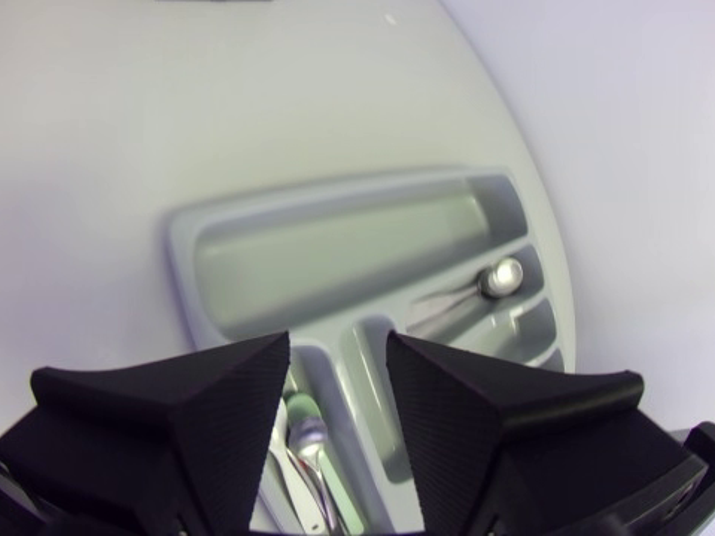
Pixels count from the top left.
<question>Less than 9.5 centimetres from the camera: is that where the point at (212, 73) is? Yes or no?</question>
<answer>No.</answer>
<question>Is the point at (513, 101) nearer the camera than the spoon at (309, 441), or is it the reverse?</question>
<answer>The spoon at (309, 441).</answer>
<question>Kindly provide the distance between the point at (513, 101) and the point at (304, 402). Don't use digits.</question>
<answer>Sixty-six centimetres.</answer>
